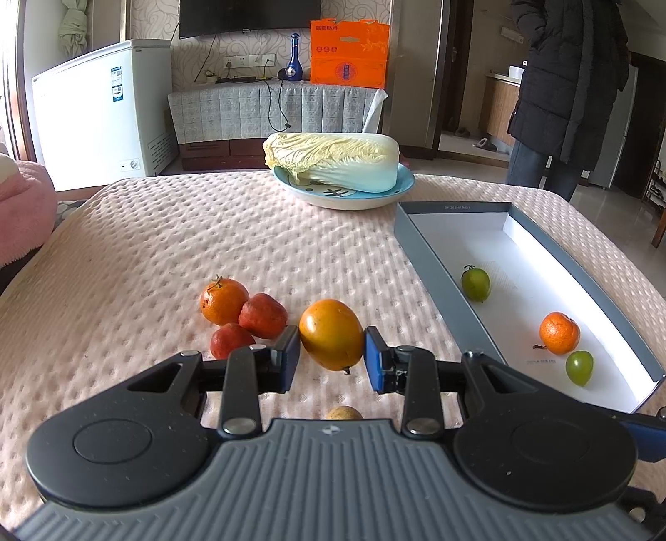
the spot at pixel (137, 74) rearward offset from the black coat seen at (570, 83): 39.5cm
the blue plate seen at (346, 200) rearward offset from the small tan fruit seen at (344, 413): 19.4cm
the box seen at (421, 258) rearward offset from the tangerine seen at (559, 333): 9.1cm
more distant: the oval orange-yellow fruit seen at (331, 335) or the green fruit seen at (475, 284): The green fruit
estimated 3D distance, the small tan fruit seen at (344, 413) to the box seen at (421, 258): 17.3cm
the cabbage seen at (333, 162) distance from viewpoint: 40.4cm
